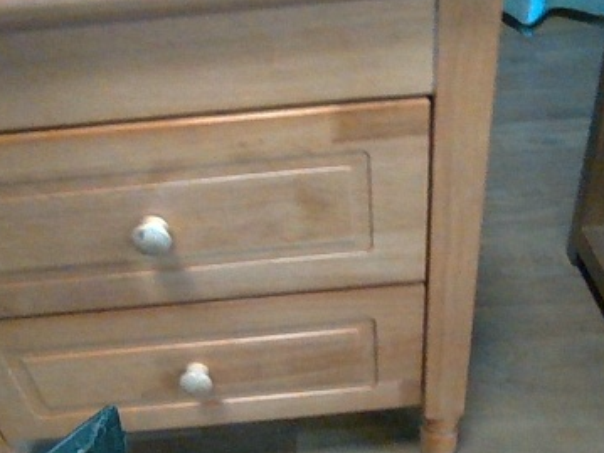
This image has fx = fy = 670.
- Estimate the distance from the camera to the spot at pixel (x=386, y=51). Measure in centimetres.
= 39.4
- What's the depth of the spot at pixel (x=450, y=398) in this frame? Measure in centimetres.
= 58.5
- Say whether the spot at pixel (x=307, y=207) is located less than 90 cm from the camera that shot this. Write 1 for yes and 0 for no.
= 1
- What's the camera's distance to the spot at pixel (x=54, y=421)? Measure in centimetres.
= 58.7
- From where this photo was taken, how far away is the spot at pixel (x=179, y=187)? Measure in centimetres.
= 44.7
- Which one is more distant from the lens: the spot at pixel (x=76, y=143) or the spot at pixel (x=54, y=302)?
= spot at pixel (x=54, y=302)
